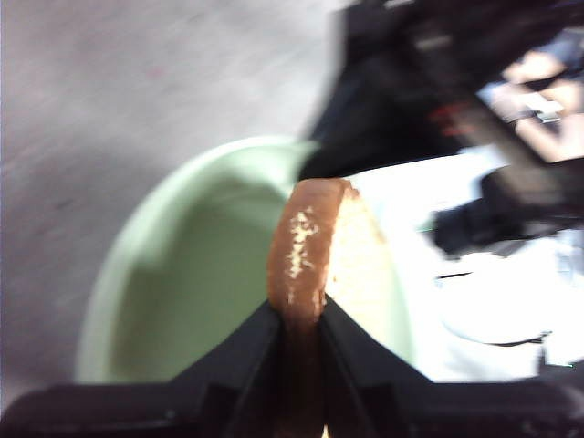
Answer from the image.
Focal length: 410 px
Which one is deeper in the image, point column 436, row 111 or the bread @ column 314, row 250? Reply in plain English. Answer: Of the bread @ column 314, row 250 and point column 436, row 111, the one with the larger depth is point column 436, row 111.
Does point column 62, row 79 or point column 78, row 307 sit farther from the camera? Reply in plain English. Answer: When point column 62, row 79 and point column 78, row 307 are compared by camera distance, the farther is point column 62, row 79.
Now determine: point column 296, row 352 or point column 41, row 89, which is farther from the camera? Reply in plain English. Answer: Measured from the camera, the farther of point column 296, row 352 and point column 41, row 89 is point column 41, row 89.
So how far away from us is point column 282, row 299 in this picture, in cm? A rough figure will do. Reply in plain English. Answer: The range from the camera to point column 282, row 299 is 11 cm.
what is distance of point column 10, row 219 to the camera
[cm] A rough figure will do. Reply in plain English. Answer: The depth at point column 10, row 219 is 31 cm.
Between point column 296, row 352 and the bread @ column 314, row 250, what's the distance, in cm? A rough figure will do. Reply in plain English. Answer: Point column 296, row 352 and the bread @ column 314, row 250 are 3 cm apart.
